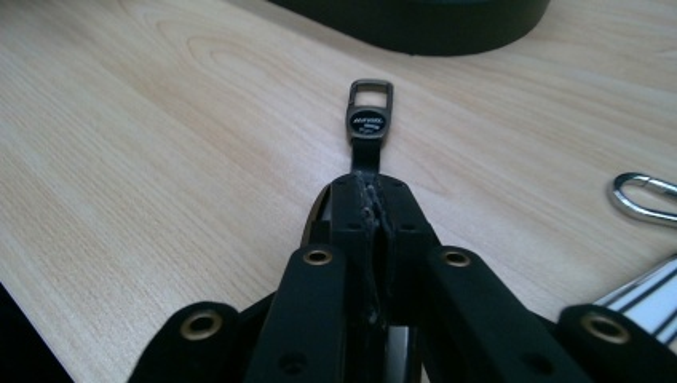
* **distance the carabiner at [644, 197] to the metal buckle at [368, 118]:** 115 millimetres
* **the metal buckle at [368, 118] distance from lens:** 155 millimetres
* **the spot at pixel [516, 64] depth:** 184 millimetres
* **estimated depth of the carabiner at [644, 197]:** 137 millimetres
